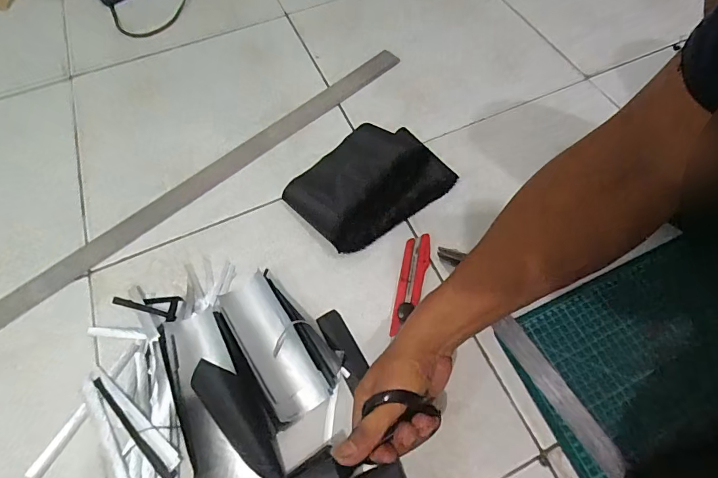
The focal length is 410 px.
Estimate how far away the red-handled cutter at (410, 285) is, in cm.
50.6
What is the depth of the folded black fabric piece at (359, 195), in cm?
56.6
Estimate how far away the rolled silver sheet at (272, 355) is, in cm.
46.4
